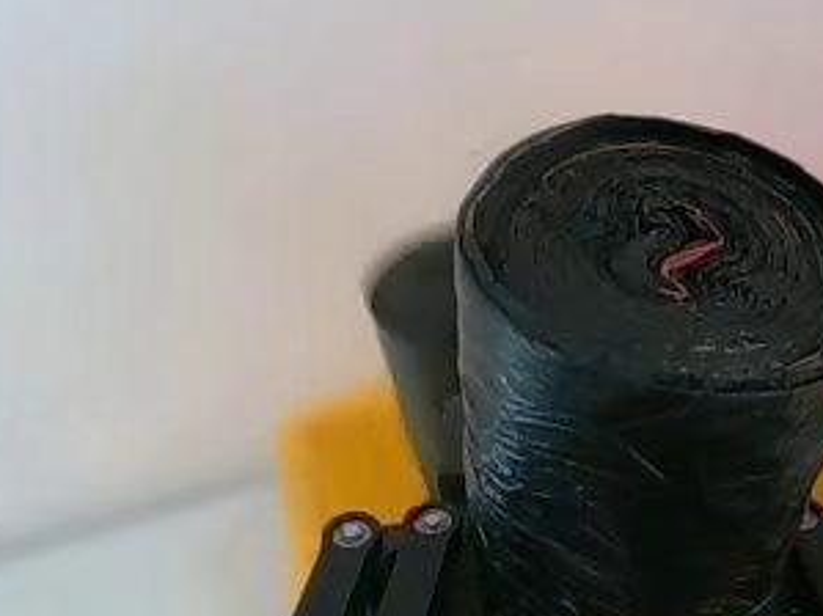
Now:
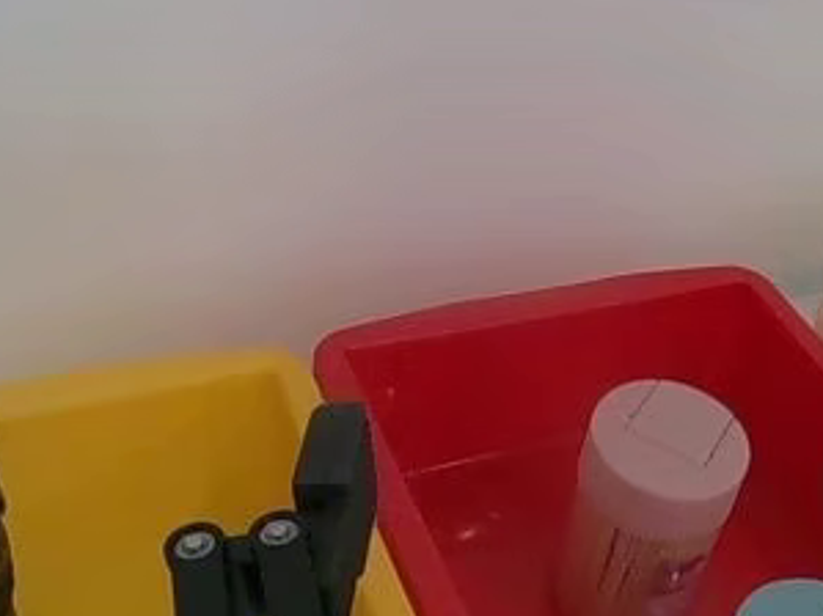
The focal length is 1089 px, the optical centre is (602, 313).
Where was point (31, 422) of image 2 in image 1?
hidden
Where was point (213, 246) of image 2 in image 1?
hidden
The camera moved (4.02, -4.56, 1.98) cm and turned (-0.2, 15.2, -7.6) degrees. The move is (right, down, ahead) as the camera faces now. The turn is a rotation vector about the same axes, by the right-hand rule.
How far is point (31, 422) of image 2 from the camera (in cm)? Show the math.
Same point in image 1: hidden, so can't triangulate
Depth by eye: about 30.4 cm
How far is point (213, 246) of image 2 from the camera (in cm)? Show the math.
Same point in image 1: hidden, so can't triangulate
Depth by eye: about 36.3 cm
